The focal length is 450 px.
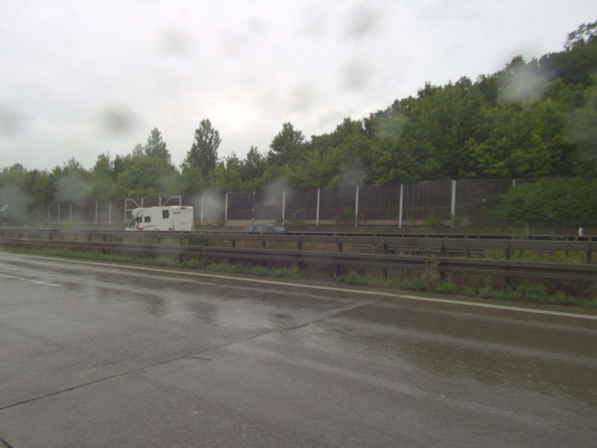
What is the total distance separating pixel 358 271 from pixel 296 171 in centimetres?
3146

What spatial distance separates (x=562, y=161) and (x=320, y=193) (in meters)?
18.5

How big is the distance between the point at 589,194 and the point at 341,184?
57.9 feet

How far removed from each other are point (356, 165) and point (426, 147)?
22.1ft

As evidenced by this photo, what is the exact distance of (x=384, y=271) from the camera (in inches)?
461

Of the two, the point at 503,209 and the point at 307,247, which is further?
the point at 503,209

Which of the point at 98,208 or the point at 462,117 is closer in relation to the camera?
the point at 462,117

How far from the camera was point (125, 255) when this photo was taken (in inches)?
662

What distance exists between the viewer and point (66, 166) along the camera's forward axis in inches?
2841

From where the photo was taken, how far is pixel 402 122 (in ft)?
127

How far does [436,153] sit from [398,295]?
92.3 feet

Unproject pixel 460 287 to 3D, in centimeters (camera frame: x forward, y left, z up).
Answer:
(967, -330, -127)

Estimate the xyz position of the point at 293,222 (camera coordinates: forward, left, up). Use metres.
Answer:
(43.45, 0.62, 0.10)

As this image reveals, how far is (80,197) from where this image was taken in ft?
224

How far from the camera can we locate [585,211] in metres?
30.1

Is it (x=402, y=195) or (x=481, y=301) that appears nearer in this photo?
(x=481, y=301)

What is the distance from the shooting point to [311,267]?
12.5 metres

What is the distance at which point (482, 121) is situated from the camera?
35.5 m

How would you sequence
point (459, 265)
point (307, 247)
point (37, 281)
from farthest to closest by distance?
point (307, 247)
point (37, 281)
point (459, 265)

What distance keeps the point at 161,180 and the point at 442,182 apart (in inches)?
1596

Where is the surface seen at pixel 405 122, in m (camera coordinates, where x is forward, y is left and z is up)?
(38.96, -8.91, 8.31)

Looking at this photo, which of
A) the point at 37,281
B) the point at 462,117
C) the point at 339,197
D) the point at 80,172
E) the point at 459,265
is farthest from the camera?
the point at 80,172

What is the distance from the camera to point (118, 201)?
61.6 meters
